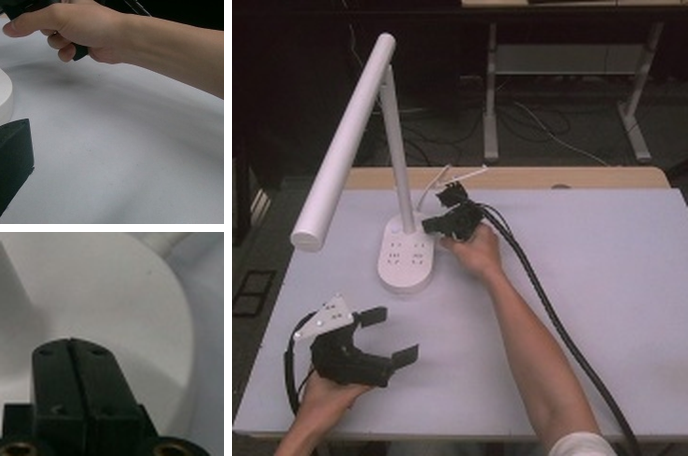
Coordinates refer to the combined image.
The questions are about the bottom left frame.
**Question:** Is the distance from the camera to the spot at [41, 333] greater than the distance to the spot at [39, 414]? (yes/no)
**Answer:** Yes.

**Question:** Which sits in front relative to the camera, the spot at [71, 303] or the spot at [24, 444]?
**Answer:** spot at [24, 444]

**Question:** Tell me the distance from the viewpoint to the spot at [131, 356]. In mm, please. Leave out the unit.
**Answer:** 125

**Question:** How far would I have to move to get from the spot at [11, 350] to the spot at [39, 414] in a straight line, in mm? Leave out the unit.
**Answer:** 49

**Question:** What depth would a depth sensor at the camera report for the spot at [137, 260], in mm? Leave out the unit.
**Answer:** 141

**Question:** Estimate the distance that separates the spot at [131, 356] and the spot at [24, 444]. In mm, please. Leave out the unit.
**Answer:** 60

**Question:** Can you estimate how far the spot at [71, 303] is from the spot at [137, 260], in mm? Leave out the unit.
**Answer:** 23

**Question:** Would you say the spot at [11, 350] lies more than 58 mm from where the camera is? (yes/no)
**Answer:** Yes.

